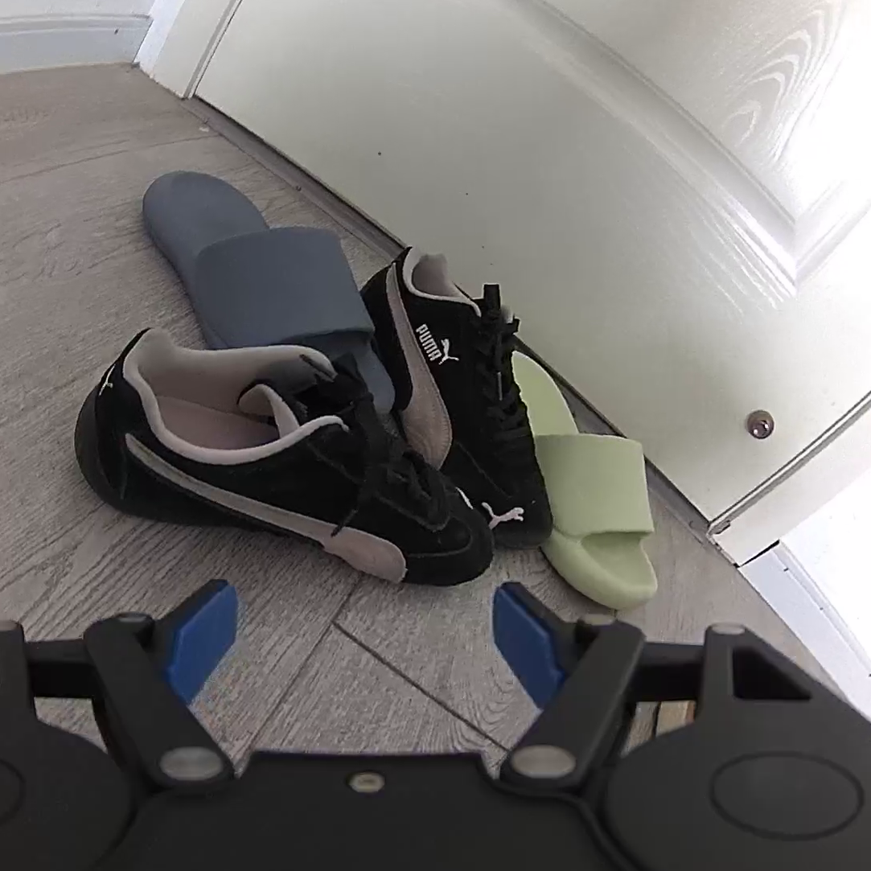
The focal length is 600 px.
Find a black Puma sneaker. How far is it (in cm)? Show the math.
Pixel: (445, 347)
Opposite edges: (398, 418), (515, 385)
Span in the image = sqrt((515 - 398)^2 + (418 - 385)^2) = 122 px
Physical span ≈ 8.6 cm
Distance = focal length * physical span / span in the image = 600 * 8.6 / 122 = 42.3 cm
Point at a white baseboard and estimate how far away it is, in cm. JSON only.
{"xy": [34, 42], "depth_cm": 44.7}
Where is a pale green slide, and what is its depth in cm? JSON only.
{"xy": [597, 492], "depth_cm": 42.3}
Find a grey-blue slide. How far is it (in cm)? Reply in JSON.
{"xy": [258, 285], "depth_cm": 34.5}
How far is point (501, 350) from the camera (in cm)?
40.5
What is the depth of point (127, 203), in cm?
41.4
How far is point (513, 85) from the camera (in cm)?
50.1
